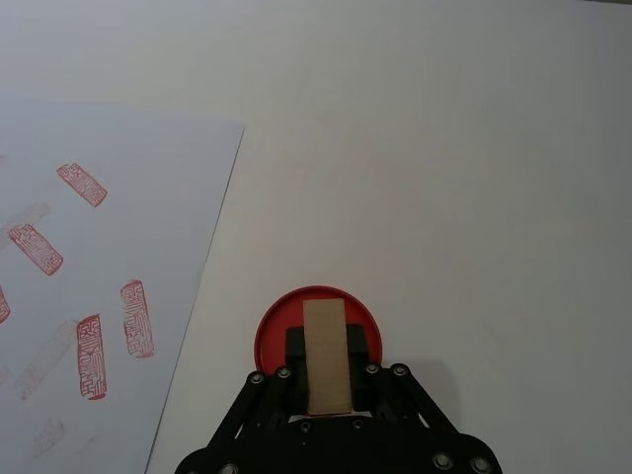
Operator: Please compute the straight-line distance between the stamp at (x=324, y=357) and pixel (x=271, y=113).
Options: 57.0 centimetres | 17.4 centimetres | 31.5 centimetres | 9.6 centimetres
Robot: 17.4 centimetres
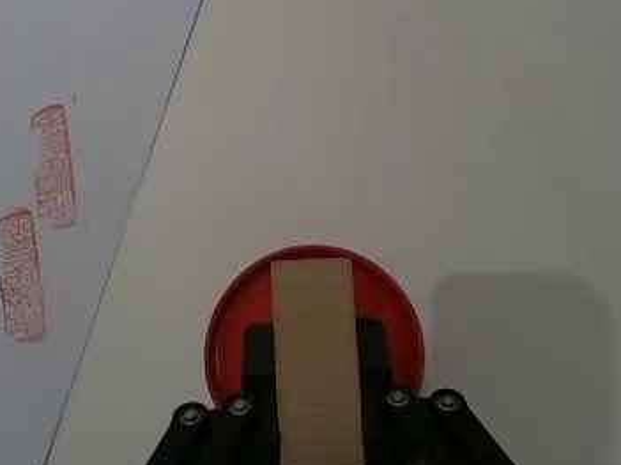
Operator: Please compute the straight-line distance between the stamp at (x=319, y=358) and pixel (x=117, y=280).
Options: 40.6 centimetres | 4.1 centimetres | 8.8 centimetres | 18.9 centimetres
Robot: 8.8 centimetres
